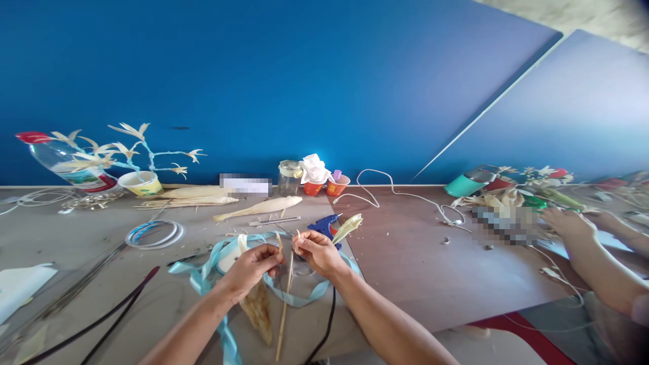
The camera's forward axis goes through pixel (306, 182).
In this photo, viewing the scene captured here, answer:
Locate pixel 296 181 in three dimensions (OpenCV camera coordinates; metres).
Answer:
(-0.031, -0.005, 0.512)

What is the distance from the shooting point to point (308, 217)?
0.474 metres

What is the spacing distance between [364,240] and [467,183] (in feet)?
1.819

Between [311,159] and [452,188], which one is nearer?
[311,159]

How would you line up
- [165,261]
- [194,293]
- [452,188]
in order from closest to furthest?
[194,293]
[165,261]
[452,188]

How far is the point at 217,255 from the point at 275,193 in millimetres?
284

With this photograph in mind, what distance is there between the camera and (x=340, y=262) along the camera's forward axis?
11.37 inches

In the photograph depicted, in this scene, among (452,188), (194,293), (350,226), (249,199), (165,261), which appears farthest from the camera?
(452,188)

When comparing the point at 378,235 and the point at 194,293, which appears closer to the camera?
the point at 194,293

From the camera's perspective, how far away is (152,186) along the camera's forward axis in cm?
43.8

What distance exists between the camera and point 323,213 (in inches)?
19.67

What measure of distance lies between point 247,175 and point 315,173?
0.748 ft

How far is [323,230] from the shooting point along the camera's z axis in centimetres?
42.1

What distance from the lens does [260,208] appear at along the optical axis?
45.9 centimetres

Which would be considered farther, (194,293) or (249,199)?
(249,199)

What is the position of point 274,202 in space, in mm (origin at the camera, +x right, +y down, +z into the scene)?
(-94, 79, 479)

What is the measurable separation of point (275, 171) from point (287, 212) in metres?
0.190

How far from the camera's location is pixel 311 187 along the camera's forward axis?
1.747ft

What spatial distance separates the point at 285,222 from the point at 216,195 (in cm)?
23.5

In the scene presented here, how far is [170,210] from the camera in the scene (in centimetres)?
43.4

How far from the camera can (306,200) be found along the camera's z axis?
21.42 inches

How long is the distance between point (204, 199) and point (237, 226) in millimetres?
147

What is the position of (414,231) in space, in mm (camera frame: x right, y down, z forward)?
(324, 195, 485)
